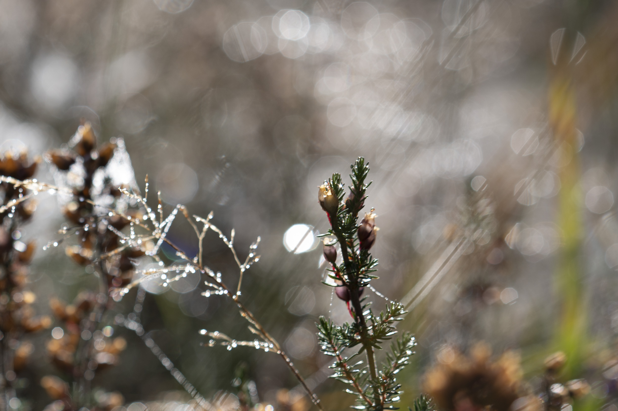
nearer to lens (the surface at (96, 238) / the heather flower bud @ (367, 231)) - the heather flower bud @ (367, 231)
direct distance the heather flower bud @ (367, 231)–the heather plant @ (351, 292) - 1.2 cm
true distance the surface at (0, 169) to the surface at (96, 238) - 3.2 cm
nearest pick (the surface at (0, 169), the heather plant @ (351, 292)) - the heather plant @ (351, 292)
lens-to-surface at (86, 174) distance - 17.0 cm
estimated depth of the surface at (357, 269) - 11.7 cm
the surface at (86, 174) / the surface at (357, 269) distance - 9.2 cm
